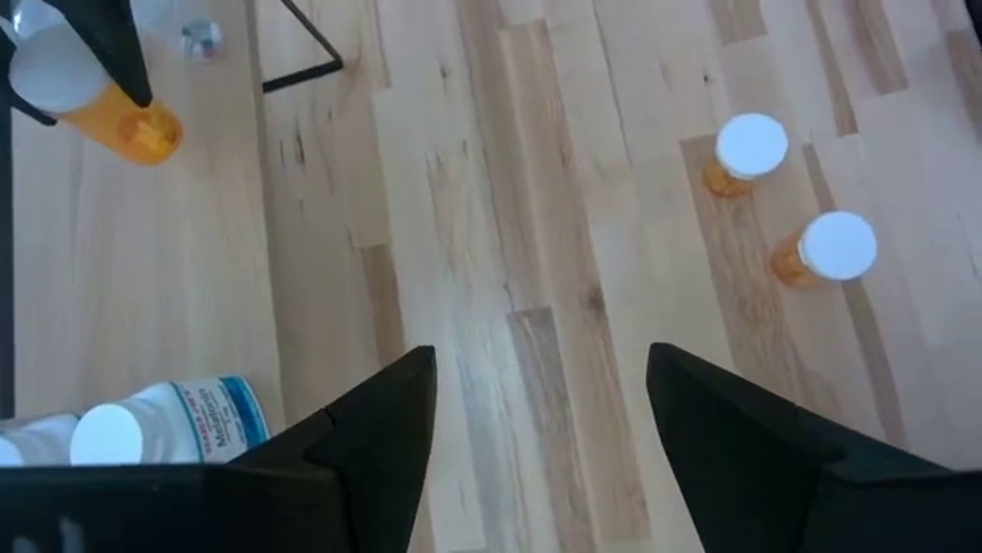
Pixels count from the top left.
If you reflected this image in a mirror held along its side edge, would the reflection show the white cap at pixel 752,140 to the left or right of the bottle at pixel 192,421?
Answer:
Left.
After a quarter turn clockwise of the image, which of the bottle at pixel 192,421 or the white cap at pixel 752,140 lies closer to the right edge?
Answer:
The white cap.
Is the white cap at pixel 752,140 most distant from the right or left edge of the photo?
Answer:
Left.
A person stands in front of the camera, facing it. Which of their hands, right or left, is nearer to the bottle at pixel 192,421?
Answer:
Right.
